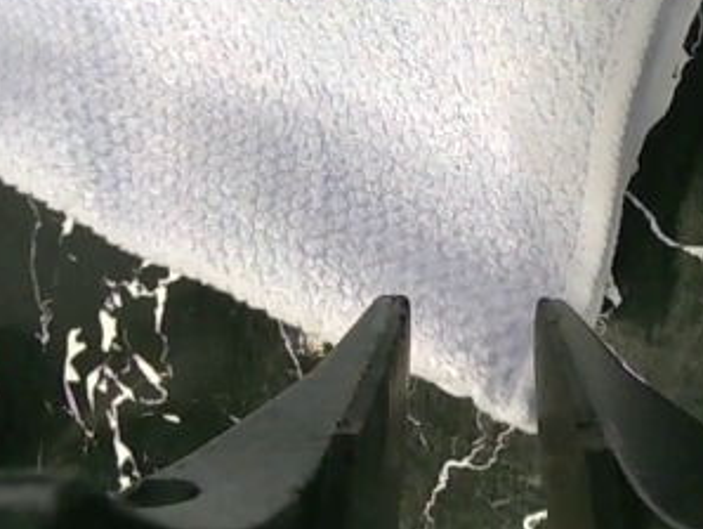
Work out how far point <281, 154> is from point <83, 397>. Use m. Answer in a sentence.
=> The distance is about 0.162 meters.
Now determine: point <114, 265> or point <588, 1>, which is farther from the camera? Answer in a sentence.
=> Point <114, 265> sits farther back.
Estimate the camera's range to point <310, 204>. Use m. Tell me briefly.
=> About 0.200 meters.
